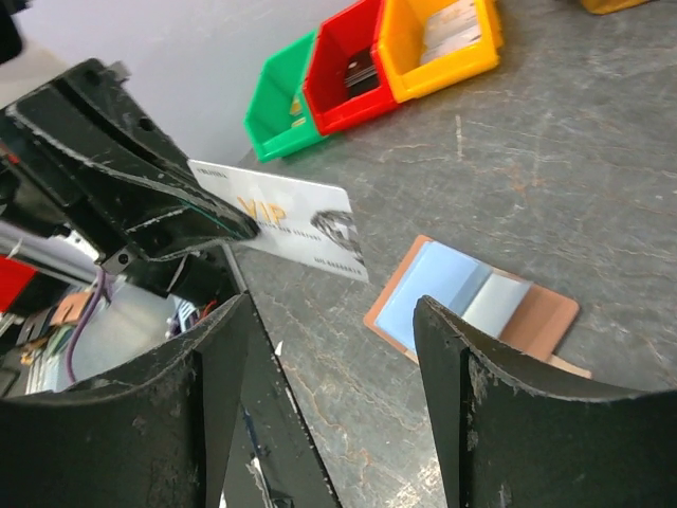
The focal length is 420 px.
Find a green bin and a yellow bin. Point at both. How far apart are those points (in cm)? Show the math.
Green bin: at (280, 116), depth ≈ 67.0 cm
Yellow bin: at (413, 79), depth ≈ 47.3 cm
Gap in the image plane ≈ 18.0 cm
Depth gap = 67.0 - 47.3 = 19.7 cm
Distance = sqrt(gap in the image plane^2 + depth gap^2) = sqrt(18.0^2 + 19.7^2) = 26.7 cm
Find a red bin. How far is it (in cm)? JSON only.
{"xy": [349, 34], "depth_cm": 60.6}
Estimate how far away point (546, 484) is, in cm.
6.3
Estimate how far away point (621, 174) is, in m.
0.323
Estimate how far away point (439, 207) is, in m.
0.419
